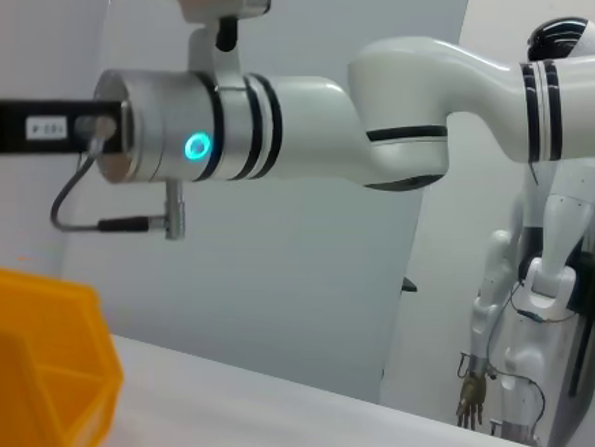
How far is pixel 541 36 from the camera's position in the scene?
2.049 metres

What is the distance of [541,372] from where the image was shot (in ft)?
6.112

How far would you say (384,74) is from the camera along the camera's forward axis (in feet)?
1.829

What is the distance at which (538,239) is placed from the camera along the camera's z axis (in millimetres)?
2053

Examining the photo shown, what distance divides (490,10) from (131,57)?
1.828 metres

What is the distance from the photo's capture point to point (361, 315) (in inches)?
38.11

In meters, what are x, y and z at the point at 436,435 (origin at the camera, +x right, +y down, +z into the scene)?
(0.132, 0.202, 0.808)

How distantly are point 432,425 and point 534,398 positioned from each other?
110.5 cm

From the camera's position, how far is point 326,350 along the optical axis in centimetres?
97.0

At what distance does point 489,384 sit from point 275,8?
1796mm

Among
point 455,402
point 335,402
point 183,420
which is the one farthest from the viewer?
point 455,402

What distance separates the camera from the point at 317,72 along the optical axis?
91.2cm

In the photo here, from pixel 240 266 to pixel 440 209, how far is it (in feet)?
5.763

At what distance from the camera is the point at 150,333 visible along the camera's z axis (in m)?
0.949

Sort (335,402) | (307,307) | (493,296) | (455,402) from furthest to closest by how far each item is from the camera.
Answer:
(455,402) > (493,296) > (307,307) > (335,402)

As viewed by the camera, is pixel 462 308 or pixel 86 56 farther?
pixel 462 308

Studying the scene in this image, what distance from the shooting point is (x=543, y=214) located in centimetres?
202.8

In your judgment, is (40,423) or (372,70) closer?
(40,423)

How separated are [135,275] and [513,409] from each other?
1.183 metres

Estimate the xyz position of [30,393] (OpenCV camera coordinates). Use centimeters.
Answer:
(-14.6, 9.2, 45.4)

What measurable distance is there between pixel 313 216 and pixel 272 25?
0.217 metres

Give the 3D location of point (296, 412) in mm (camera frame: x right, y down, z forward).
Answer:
(-1, 176, 783)
